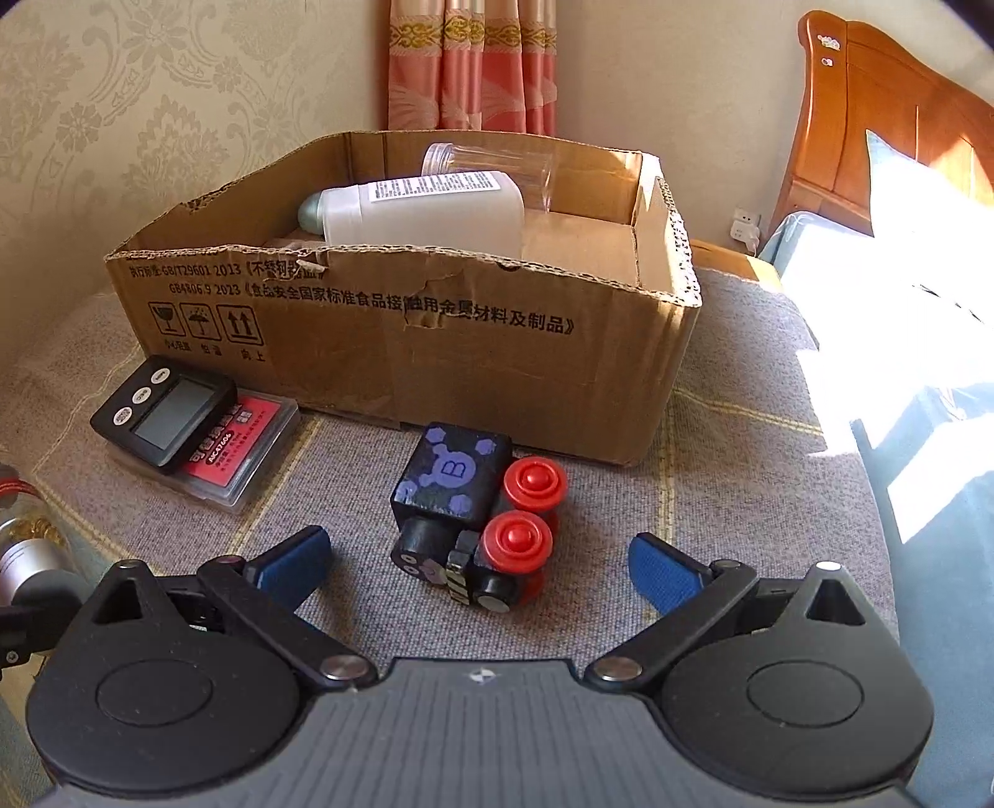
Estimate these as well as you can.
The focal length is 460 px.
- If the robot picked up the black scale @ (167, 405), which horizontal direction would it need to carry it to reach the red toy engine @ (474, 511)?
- right
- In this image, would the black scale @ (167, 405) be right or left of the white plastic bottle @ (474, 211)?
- left
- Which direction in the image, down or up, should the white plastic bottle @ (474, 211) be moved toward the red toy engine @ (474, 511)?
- down
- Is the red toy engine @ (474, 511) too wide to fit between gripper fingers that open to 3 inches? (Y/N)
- N
